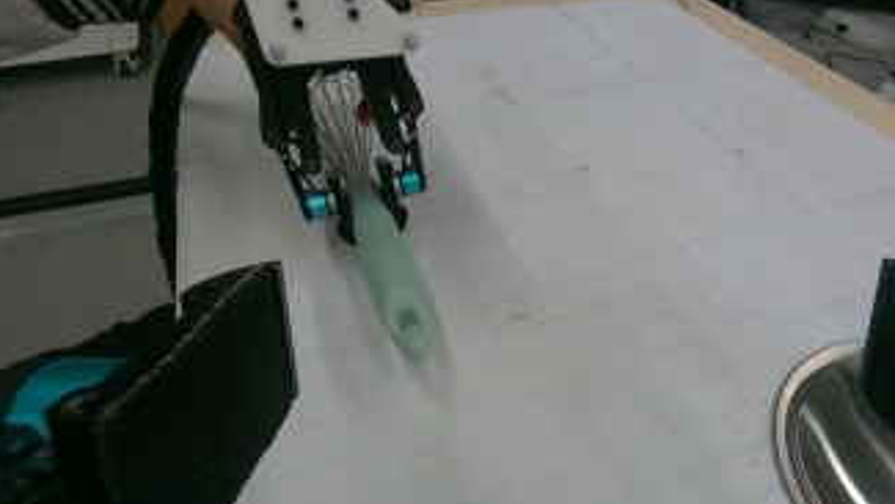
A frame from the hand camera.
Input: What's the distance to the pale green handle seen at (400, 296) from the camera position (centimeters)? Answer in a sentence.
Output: The depth of the pale green handle seen at (400, 296) is 27.1 cm.
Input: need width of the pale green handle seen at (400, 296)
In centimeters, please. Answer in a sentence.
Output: The physical width of the pale green handle seen at (400, 296) comes out to 2.3 cm.
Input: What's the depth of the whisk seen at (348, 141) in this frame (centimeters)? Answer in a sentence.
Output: The whisk seen at (348, 141) sits 41.6 cm from the camera.
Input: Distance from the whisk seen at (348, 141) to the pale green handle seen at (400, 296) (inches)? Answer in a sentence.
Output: Taking depth into account, the pale green handle seen at (400, 296) and the whisk seen at (348, 141) are 7.3 in apart.
